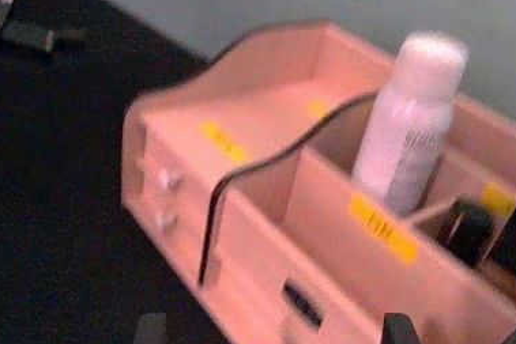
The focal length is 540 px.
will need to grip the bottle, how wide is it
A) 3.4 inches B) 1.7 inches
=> B
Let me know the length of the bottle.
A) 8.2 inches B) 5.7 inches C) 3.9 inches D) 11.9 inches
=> C
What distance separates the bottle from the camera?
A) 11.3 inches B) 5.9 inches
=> A
